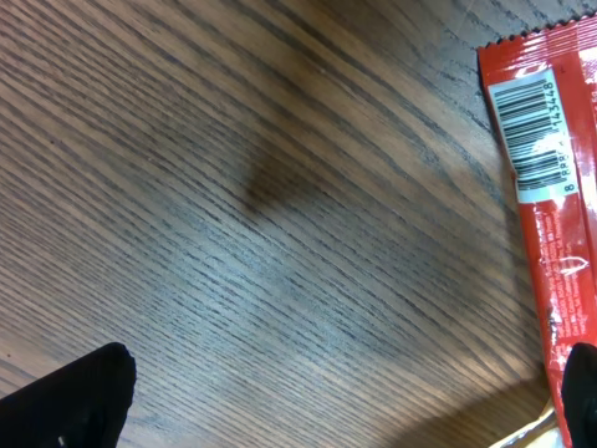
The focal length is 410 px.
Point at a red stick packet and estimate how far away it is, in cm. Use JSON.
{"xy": [555, 69], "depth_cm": 10.0}
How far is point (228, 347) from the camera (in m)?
0.15
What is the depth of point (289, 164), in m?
0.12
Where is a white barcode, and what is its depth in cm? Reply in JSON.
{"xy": [527, 103], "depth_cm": 10.3}
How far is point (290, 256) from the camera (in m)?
0.13
